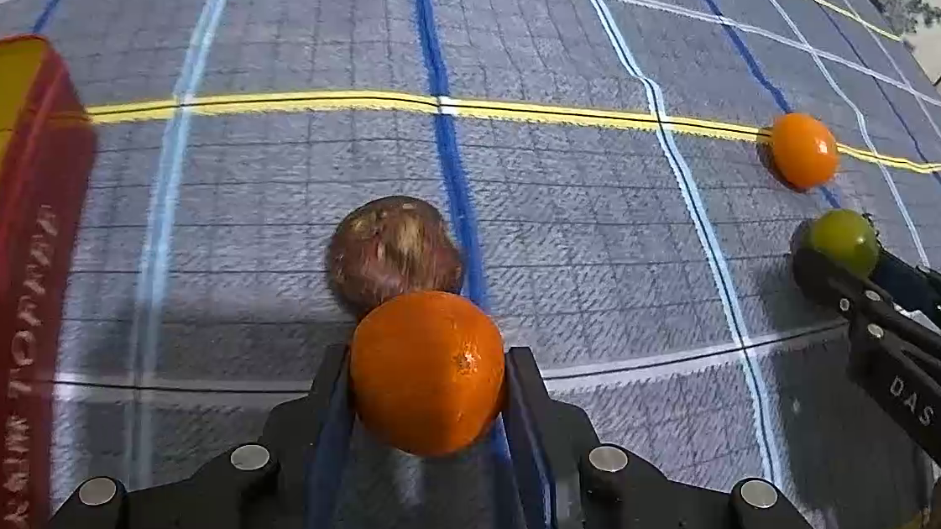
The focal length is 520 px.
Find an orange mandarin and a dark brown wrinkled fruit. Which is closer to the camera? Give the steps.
Orange mandarin: at (426, 371), depth ~ 9.7 cm
Dark brown wrinkled fruit: at (395, 251), depth ~ 14.1 cm
Depths: 9.7 < 14.1
Closer: orange mandarin
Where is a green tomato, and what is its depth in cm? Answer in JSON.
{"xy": [842, 241], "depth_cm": 16.6}
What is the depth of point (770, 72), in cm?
26.7
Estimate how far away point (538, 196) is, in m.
0.18
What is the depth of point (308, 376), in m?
0.14
